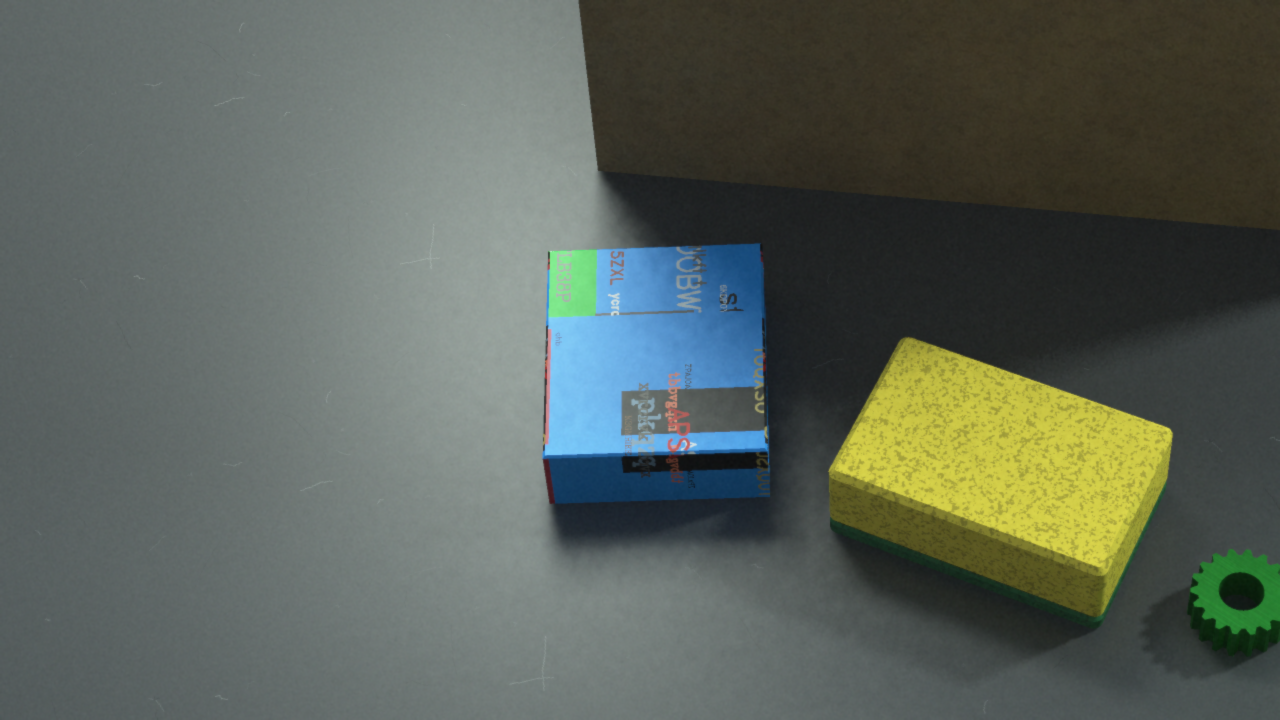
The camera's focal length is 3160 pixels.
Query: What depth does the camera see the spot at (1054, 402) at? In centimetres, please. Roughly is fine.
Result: 100 centimetres
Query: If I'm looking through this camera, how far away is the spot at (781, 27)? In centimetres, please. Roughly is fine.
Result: 104 centimetres
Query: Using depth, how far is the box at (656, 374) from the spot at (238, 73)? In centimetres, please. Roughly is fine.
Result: 23 centimetres
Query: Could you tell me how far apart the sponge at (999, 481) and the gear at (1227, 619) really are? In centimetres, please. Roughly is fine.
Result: 8 centimetres
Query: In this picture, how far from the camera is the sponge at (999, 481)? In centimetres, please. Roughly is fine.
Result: 98 centimetres
